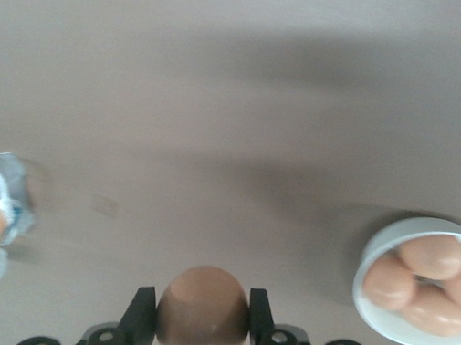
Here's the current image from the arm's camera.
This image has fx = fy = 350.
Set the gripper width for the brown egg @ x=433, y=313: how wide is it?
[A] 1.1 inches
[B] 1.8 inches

B

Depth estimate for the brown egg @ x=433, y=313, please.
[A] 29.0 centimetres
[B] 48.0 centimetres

A

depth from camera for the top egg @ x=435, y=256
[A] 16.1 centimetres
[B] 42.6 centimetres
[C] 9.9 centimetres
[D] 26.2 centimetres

D

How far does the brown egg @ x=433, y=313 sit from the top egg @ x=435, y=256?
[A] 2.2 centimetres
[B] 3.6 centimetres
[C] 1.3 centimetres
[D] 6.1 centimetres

D

